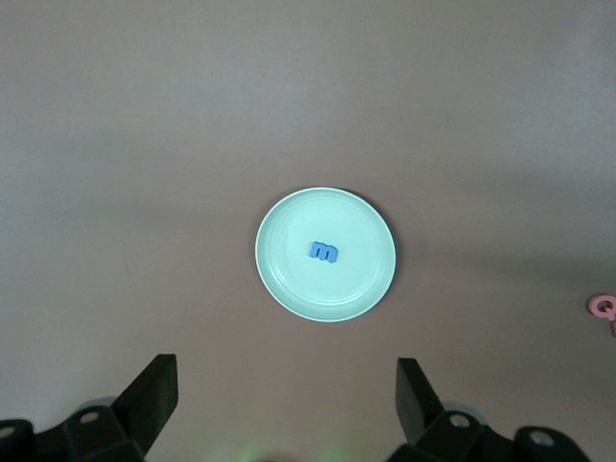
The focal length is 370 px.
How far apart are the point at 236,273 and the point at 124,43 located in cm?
36.9

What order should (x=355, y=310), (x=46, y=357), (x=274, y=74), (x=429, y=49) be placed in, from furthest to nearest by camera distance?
1. (x=46, y=357)
2. (x=355, y=310)
3. (x=274, y=74)
4. (x=429, y=49)

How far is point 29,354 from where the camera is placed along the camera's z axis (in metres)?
0.721

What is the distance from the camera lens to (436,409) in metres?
0.115

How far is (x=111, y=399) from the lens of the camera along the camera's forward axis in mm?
708

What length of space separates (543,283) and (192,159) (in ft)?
1.726

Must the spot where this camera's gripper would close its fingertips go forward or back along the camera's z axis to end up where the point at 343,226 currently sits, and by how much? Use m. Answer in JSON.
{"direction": "forward", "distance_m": 0.366}

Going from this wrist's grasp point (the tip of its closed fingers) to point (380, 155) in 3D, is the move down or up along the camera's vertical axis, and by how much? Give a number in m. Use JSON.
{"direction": "up", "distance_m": 0.169}

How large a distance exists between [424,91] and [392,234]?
7.51 inches

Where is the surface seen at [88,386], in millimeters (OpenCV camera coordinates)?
(-432, 293, 716)

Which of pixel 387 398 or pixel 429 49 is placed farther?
pixel 387 398

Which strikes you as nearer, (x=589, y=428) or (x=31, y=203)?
(x=589, y=428)

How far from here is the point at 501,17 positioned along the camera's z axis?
0.433 meters

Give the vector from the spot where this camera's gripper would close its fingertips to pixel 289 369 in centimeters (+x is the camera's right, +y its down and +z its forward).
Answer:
(-2.6, 16.0, 45.4)

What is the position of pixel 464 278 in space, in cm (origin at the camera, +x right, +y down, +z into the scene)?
(21.6, 6.1, 52.3)

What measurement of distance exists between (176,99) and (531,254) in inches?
21.15

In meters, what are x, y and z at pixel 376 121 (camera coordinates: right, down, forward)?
(0.086, -0.149, 0.490)

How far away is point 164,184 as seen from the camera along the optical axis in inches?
22.47

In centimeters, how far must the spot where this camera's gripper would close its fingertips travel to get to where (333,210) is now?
37.7

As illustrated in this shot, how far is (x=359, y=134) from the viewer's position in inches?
19.59

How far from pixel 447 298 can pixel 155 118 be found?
0.499 m

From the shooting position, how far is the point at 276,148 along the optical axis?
20.62 inches

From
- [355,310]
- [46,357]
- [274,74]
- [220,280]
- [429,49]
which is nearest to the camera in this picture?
[429,49]

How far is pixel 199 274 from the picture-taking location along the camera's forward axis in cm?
60.2

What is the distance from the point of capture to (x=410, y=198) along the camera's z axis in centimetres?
50.8

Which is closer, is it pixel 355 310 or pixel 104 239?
pixel 355 310

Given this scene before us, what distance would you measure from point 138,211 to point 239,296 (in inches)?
8.31
